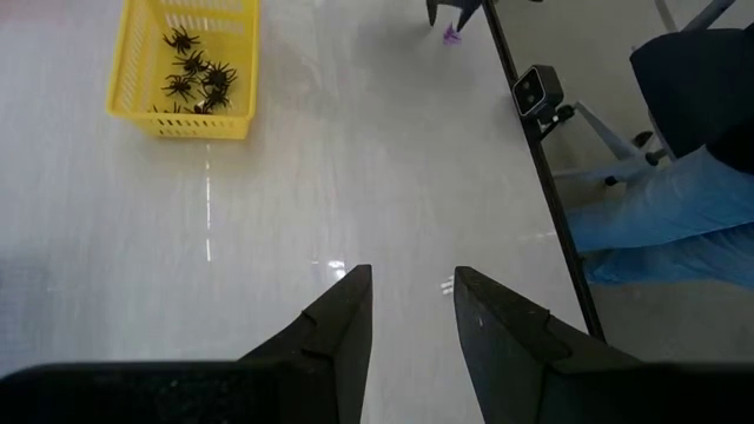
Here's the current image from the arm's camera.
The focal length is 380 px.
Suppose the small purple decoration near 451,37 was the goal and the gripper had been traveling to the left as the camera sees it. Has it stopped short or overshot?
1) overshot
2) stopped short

1)

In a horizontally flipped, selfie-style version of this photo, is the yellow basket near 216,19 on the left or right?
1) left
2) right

2)

